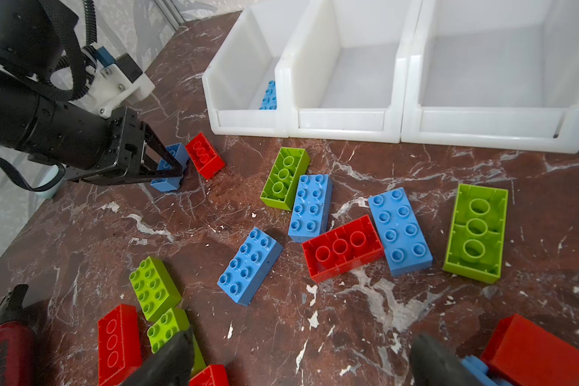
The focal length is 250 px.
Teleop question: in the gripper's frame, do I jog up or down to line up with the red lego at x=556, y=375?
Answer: Down
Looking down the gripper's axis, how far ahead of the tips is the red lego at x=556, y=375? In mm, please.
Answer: About 16 mm
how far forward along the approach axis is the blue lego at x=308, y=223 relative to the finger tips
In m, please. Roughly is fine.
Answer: About 0.14 m
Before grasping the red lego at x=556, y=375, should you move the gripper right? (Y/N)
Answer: Y
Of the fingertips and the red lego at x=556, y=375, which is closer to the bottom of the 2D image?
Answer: The red lego at x=556, y=375
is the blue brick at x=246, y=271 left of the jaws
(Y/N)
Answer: Y
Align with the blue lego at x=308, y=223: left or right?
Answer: Right
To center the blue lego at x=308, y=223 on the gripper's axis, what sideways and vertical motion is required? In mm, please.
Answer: Right 12 mm, down 37 mm
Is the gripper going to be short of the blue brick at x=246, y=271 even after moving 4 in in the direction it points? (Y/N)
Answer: Y
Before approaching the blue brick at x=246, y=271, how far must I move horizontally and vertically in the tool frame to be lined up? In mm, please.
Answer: Left 46 mm, down 76 mm
